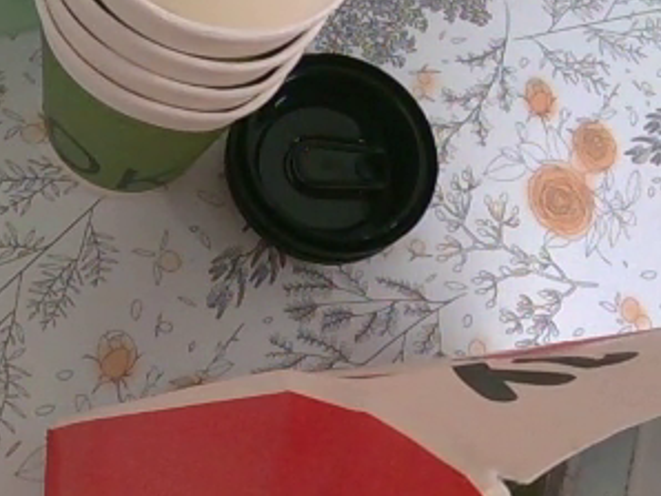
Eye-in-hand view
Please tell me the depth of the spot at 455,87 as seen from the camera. 449 millimeters
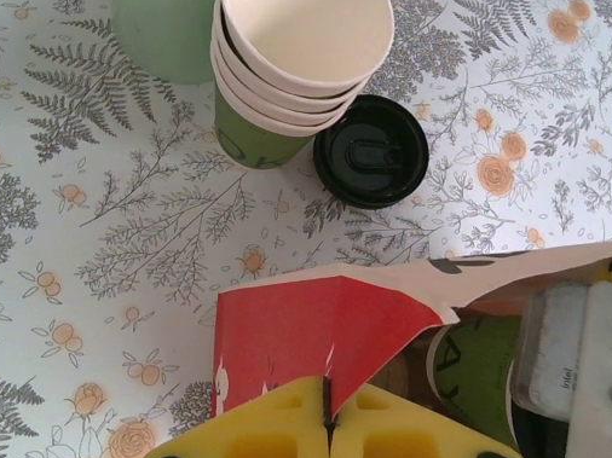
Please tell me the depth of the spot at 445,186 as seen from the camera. 415 millimeters
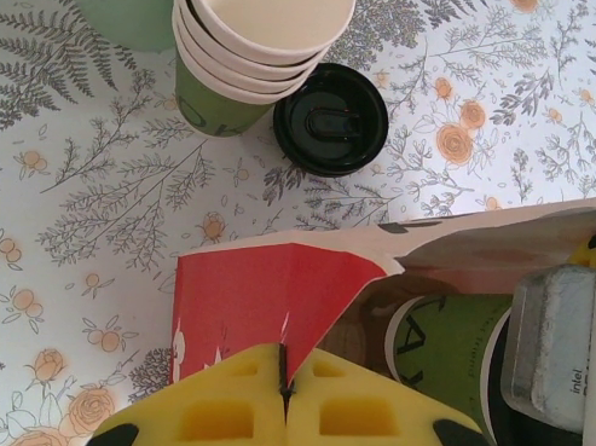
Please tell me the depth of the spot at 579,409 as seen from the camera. 119 millimeters
